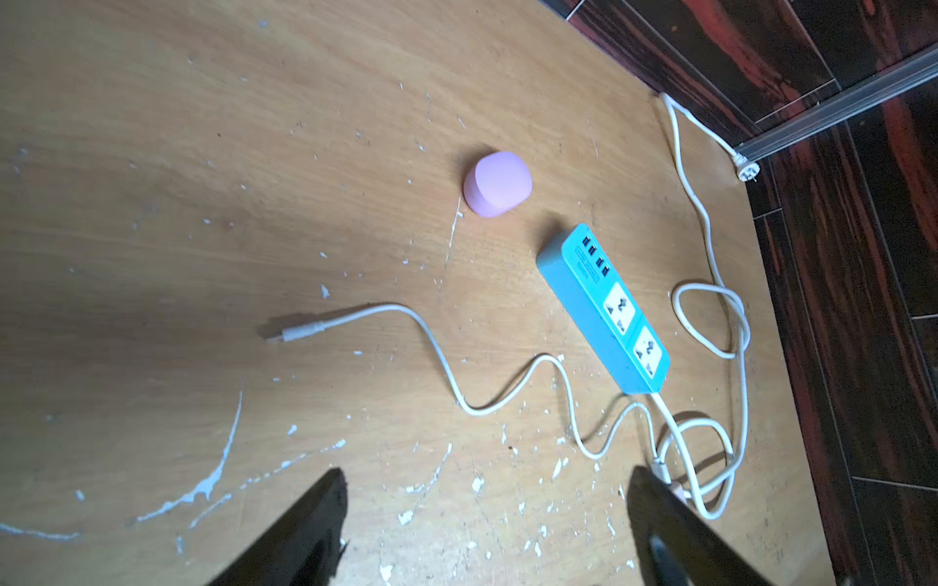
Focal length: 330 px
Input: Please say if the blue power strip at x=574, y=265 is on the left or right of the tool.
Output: right
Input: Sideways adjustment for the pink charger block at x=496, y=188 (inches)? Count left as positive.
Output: -0.5
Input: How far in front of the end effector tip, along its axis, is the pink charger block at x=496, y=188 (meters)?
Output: 0.197
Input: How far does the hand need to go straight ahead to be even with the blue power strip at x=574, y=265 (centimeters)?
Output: 19.2
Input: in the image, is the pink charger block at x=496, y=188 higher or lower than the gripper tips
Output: higher
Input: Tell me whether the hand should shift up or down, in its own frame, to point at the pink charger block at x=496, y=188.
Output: up
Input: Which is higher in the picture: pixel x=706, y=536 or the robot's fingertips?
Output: the robot's fingertips
